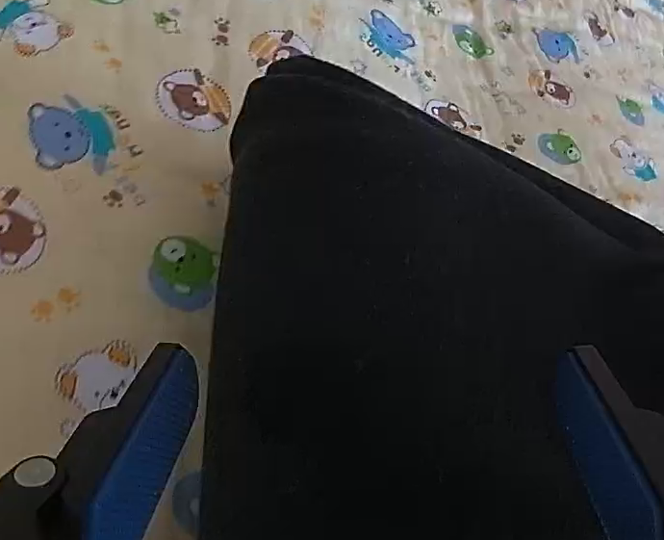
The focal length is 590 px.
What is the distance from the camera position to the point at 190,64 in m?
0.239

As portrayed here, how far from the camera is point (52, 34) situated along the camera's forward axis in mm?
214

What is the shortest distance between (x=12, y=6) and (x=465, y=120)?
23.3cm

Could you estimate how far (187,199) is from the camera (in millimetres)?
212

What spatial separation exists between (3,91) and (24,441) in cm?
13.0

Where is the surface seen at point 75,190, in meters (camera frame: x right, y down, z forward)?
(-0.091, -0.026, 0.194)

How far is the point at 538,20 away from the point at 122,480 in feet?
1.284

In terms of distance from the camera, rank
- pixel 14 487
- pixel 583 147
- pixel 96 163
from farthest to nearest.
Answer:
pixel 583 147
pixel 96 163
pixel 14 487

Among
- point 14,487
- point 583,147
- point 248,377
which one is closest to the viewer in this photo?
point 14,487

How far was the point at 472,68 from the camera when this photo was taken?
1.073 ft

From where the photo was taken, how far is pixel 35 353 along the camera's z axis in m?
0.165

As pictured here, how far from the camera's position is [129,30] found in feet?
0.759

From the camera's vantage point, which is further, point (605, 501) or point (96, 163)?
point (96, 163)

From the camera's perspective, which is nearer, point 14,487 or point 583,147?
point 14,487

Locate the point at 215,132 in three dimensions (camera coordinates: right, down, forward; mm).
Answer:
(-47, -54, 230)

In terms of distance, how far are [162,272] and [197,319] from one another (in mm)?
20

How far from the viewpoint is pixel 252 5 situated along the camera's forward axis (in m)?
0.266

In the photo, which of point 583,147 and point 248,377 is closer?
point 248,377

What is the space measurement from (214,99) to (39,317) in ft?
0.383

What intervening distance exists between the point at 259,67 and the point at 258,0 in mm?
44

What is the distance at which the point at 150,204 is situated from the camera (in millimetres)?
204

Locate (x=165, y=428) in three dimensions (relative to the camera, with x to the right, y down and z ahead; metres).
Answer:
(-0.029, 0.028, 0.099)

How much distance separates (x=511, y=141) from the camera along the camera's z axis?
305 millimetres
